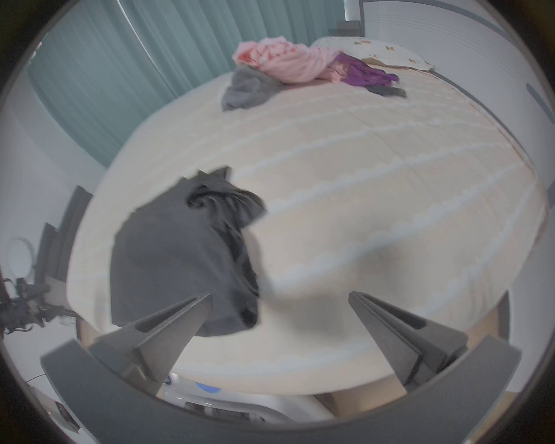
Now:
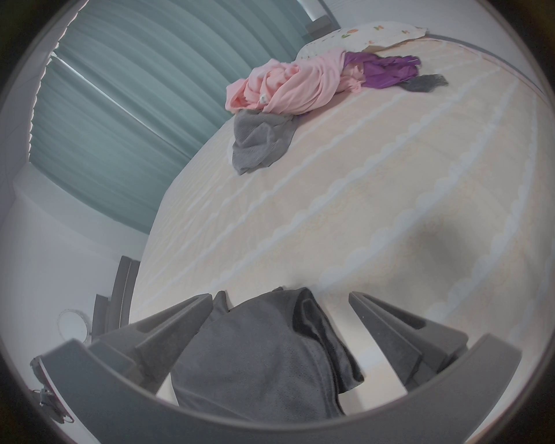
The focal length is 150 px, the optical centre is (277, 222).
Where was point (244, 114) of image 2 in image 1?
[244, 67]
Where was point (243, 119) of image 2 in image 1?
[242, 70]
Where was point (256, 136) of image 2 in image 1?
[247, 85]
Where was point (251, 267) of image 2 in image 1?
[211, 160]
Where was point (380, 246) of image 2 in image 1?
[297, 150]
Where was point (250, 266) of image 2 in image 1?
[211, 160]
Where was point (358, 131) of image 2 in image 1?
[316, 101]
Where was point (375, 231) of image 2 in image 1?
[297, 144]
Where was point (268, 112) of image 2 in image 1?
[262, 71]
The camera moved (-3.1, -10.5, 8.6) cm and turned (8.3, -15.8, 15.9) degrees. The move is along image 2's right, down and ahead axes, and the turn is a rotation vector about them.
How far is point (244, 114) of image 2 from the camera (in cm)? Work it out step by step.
In image 1: (244, 67)
Lens distortion: too large to triangulate
Depth by eye ≈ 24.8 cm
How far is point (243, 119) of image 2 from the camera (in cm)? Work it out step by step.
In image 1: (242, 70)
Lens distortion: too large to triangulate
Depth by eye ≈ 25.1 cm
